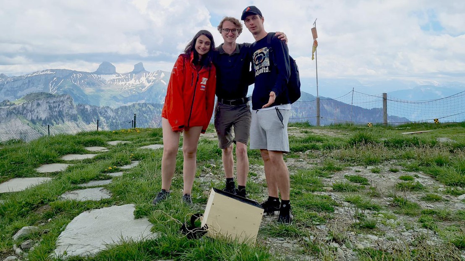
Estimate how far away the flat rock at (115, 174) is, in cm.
515.2
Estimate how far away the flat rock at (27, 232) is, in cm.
314.8
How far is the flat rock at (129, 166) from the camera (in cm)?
573.0
